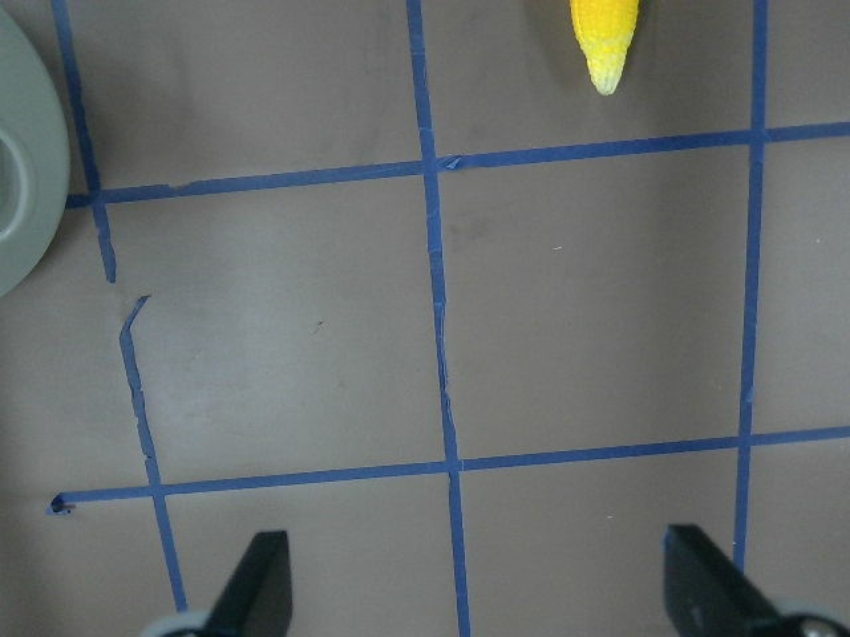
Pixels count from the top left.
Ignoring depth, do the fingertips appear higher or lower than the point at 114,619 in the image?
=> higher
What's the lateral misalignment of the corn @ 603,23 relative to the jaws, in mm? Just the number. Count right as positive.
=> +96
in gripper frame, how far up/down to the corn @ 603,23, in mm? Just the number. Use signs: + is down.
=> -219
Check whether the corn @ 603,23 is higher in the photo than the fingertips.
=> yes
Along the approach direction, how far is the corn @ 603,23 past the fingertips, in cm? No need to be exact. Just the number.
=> 25
